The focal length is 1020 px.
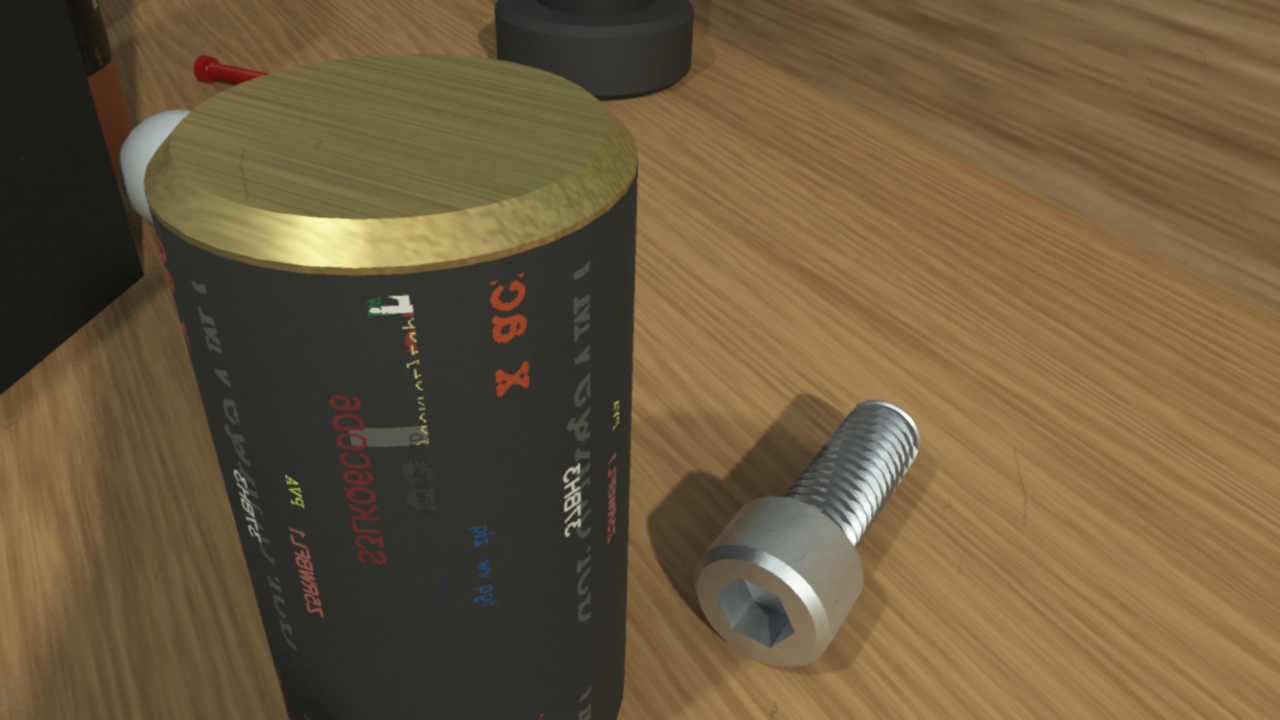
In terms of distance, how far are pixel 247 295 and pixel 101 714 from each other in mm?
129

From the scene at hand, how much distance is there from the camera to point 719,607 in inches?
8.41

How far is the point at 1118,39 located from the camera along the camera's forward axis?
1.187 feet

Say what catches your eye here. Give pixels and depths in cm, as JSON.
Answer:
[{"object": "bolt", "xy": [806, 543], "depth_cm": 20.5}]

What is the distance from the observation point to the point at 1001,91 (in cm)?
41.2

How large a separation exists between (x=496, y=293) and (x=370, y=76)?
0.05 meters

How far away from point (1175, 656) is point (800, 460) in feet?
0.32

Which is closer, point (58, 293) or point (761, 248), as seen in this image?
point (58, 293)

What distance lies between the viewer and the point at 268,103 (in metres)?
0.14

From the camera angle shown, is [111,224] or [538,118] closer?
[538,118]

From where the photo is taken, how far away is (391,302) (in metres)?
0.12

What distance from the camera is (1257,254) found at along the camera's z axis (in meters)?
0.34

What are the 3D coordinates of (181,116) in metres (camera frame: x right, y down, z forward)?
(-0.155, -0.082, 0.346)

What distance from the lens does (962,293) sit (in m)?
0.35

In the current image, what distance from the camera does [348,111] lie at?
14.3 cm

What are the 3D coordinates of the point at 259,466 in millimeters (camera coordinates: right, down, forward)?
(-51, 14, 138)

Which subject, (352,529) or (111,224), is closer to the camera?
(352,529)

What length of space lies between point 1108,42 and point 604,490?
0.30 metres
